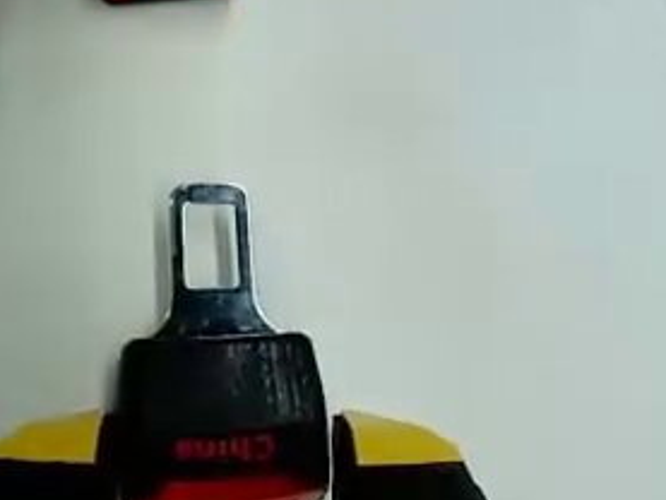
Comparing point (592, 118) and point (448, 414), the smaller distance from the camera belongs to point (448, 414).
Of point (378, 10) and point (174, 193), the lower depth value goes to point (174, 193).
Point (138, 224) sits 14.5 centimetres from the camera.
